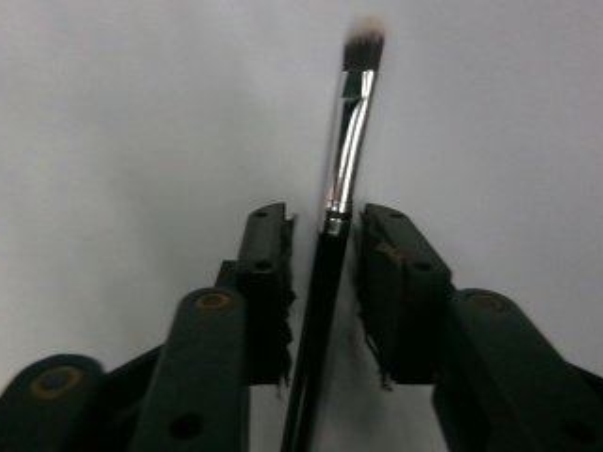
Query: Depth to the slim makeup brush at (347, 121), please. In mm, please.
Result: 105mm
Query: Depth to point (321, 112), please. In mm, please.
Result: 106mm
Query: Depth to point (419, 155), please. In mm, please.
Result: 107mm
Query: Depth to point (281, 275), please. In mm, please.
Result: 78mm
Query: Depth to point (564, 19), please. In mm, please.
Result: 102mm
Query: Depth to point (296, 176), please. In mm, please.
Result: 108mm
